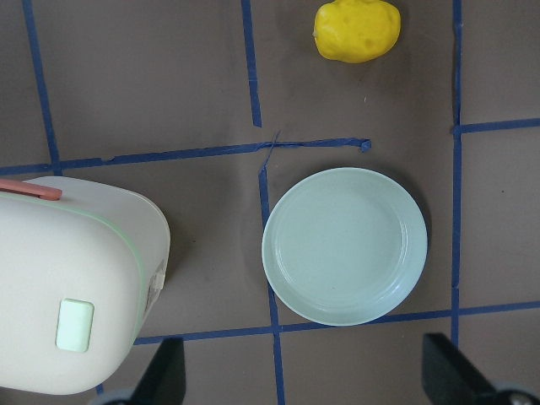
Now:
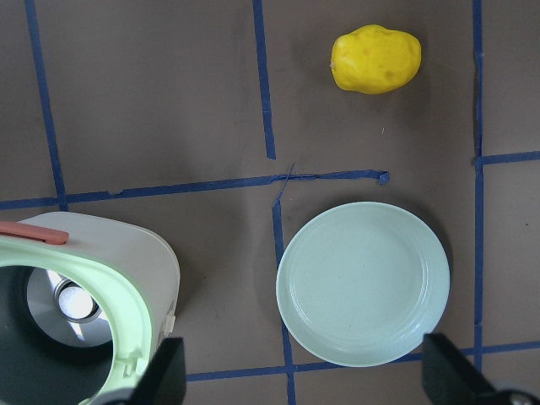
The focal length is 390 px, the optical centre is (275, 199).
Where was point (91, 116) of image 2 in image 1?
[83, 85]
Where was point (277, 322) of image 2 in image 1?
[263, 284]
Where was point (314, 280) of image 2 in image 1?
[298, 244]
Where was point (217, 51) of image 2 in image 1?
[204, 20]
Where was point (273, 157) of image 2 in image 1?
[259, 125]
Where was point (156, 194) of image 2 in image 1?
[147, 161]
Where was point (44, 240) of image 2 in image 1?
[38, 196]
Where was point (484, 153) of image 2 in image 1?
[462, 122]
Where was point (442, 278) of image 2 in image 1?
[420, 242]
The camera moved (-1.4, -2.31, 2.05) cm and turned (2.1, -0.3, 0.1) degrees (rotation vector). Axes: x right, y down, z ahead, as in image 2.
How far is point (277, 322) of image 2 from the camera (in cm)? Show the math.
Match in image 1: (263, 284)
Lens distortion: small
With the camera's turn undone = (263, 284) rotated by (-2.1, 0.3, -0.1) degrees = (265, 299)
Disparity in y = 299 - 322 = -23 px
Pixels from centre = 299 - 199 = 100 px
Depth = (focal length * move down - pixels from centre * move ahead) / disparity = (390 * (-2.31) - 100 * 2.05) / (-23) = (-900.9 - 205) / (-23) = -1105.9 / (-23) = 48.1 cm
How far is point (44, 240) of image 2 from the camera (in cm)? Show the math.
Match in image 1: (38, 196)
Lens distortion: small
With the camera's turn undone = (38, 196) rotated by (-2.1, 0.3, -0.1) degrees = (41, 211)
Disparity in y = 211 - 240 = -29 px
Pixels from centre = 211 - 199 = 12 px
Depth = (focal length * move down - pixels from centre * move ahead) / disparity = (390 * (-2.31) - 12 * 2.05) / (-29) = (-900.9 - 24.6) / (-29) = -925.5 / (-29) = 31.9 cm
